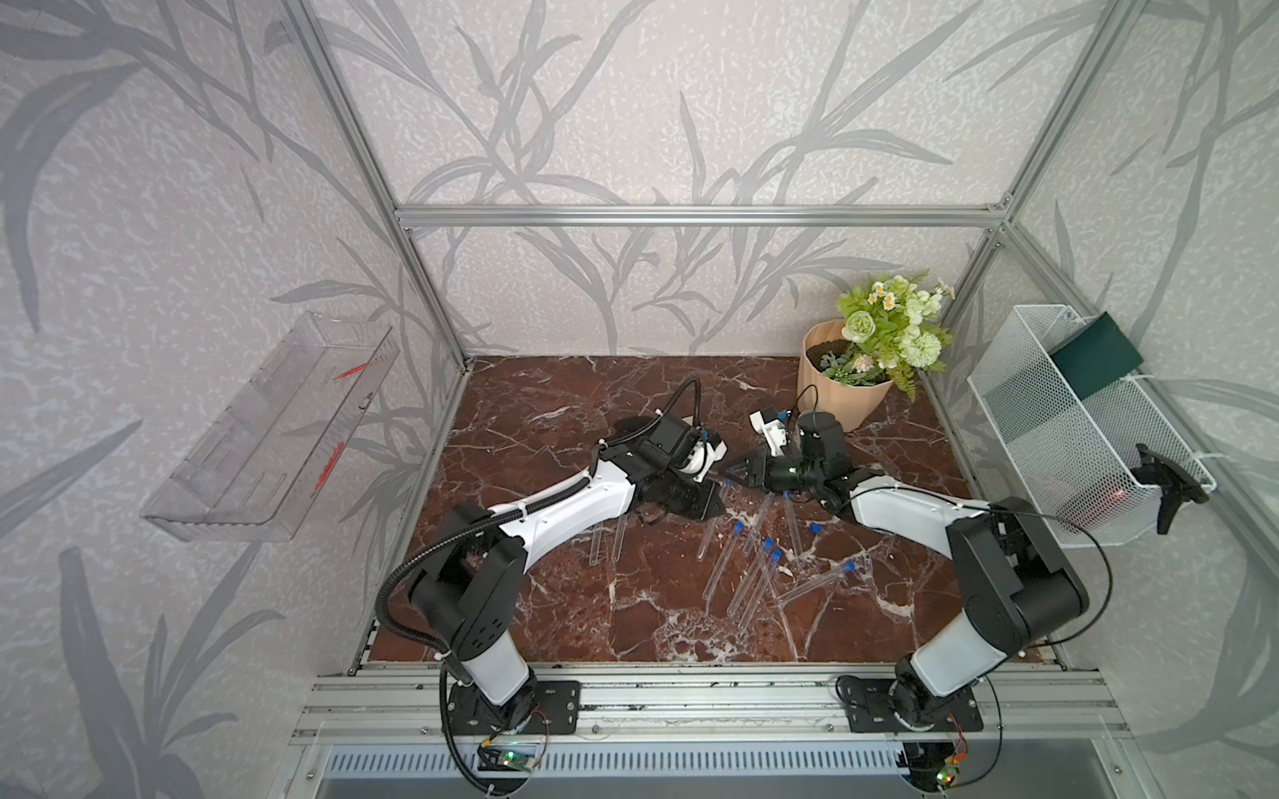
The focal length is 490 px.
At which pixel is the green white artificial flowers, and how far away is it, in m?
(883, 345), 0.882 m
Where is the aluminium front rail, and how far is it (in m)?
(752, 705), 0.766 m
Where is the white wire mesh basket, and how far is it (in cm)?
(1024, 396), 99.2 cm
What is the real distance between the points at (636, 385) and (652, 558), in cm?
43.2
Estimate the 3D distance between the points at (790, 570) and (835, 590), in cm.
8.2
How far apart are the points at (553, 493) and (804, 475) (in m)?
0.410
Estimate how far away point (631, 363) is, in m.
1.227
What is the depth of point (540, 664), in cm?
79.9
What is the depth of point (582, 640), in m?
0.816
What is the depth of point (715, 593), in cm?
86.4
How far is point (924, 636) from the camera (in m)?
0.830
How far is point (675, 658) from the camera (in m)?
0.799
